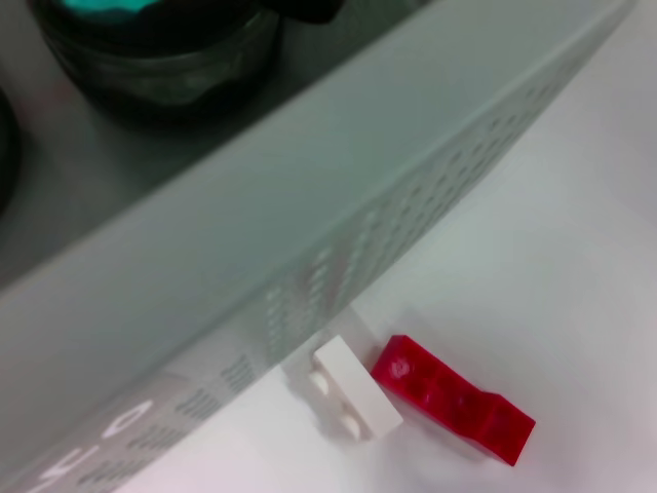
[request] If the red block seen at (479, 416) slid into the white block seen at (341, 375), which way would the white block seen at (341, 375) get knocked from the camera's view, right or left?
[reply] left
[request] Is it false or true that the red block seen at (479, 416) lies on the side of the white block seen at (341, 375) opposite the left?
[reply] true
